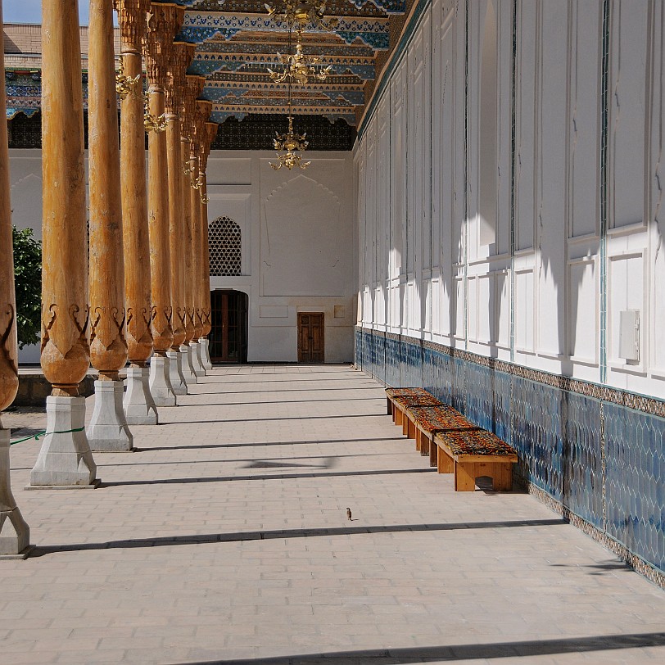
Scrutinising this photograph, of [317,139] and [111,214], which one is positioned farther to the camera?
[317,139]

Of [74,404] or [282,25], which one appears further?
[282,25]

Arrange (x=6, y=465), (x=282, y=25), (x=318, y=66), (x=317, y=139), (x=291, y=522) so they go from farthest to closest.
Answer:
(x=317, y=139)
(x=318, y=66)
(x=282, y=25)
(x=291, y=522)
(x=6, y=465)

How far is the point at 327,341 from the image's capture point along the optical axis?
28.6 m

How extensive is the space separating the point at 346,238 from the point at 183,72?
1163cm

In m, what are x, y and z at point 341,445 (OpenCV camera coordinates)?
(0.10, 1.21, 10.49)

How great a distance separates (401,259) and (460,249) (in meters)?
5.71

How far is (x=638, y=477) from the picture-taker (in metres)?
5.09

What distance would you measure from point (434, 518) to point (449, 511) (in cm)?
28

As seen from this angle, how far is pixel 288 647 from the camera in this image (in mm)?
3986

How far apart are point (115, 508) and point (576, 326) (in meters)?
3.46

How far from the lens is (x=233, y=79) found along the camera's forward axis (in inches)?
909

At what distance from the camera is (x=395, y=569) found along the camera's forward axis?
17.2 ft

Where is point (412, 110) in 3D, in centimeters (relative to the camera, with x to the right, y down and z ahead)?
(119, -333, 1465)

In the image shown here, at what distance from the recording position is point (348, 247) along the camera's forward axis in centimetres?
2844

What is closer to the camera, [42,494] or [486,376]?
[42,494]

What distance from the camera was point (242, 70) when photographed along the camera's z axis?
875 inches

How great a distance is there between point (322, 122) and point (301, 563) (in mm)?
23942

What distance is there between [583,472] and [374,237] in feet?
52.0

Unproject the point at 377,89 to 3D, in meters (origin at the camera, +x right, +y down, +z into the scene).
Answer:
(0.90, -4.91, 19.81)

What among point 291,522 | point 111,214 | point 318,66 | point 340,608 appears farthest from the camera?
point 318,66

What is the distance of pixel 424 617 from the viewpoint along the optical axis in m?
4.41

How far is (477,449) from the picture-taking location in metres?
7.50
